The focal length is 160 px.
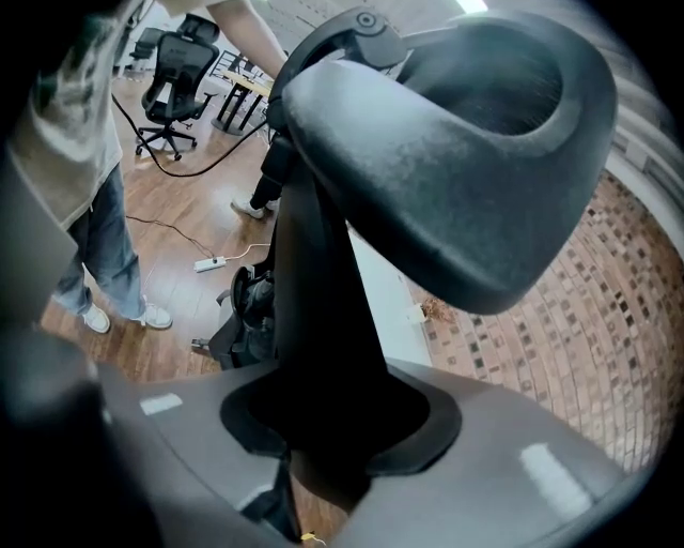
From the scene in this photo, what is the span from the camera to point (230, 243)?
1.08 meters

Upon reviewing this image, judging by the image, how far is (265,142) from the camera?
2.26 m

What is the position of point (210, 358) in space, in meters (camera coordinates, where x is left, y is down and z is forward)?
(0.731, 0.464, 0.677)

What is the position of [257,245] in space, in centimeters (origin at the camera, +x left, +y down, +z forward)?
(72.7, -23.6, 125.9)

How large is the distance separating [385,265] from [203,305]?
1117 mm

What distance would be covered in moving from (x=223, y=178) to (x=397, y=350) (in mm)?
2046

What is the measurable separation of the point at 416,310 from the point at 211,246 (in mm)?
1372

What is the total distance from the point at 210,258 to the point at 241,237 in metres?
0.34

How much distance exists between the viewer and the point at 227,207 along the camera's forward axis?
1190 mm

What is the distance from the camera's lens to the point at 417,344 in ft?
2.41

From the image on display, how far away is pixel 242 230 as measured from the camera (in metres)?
1.21

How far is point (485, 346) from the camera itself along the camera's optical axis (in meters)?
0.58

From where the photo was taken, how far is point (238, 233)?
1174 mm

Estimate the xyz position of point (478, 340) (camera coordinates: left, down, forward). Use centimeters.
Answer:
(-66.3, 33.1, 62.1)

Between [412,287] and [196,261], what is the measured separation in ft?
4.68

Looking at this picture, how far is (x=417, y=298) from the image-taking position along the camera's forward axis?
3.151ft

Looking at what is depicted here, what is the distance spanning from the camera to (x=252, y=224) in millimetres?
1328
